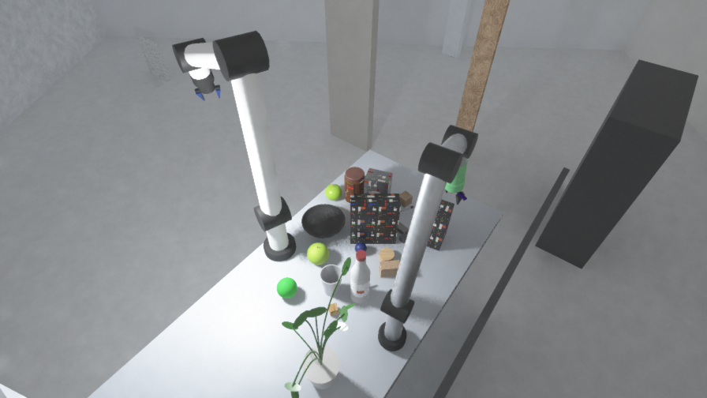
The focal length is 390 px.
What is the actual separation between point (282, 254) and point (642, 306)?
1.983 metres

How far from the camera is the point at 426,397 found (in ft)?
5.819

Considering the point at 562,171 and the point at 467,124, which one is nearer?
the point at 562,171

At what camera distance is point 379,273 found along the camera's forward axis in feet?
4.385

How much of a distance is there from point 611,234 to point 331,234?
1956 millimetres

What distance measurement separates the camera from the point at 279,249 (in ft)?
4.459

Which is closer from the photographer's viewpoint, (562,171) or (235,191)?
(562,171)

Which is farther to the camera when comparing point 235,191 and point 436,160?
point 235,191

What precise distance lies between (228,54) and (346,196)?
827 millimetres

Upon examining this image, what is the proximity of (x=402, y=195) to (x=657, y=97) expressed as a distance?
4.288ft

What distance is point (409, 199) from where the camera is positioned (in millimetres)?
1535

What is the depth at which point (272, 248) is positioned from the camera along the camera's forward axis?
136.2 centimetres

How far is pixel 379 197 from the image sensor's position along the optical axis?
4.297 ft

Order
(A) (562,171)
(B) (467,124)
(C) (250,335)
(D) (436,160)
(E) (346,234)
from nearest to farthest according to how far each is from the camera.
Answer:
(D) (436,160) < (C) (250,335) < (A) (562,171) < (E) (346,234) < (B) (467,124)

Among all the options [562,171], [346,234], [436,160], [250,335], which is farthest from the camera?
[346,234]

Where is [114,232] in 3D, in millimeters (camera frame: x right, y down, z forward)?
(-1481, 207, 2414)

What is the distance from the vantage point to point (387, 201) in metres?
1.295

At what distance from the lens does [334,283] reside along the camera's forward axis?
120.7cm

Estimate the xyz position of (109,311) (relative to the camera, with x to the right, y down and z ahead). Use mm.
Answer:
(-1284, 591, 2053)

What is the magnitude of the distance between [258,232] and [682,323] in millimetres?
2371

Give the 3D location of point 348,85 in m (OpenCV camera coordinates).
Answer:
(-0.035, -0.775, 2.671)

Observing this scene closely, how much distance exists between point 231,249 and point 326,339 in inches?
60.10

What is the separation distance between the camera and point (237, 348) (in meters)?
1.160
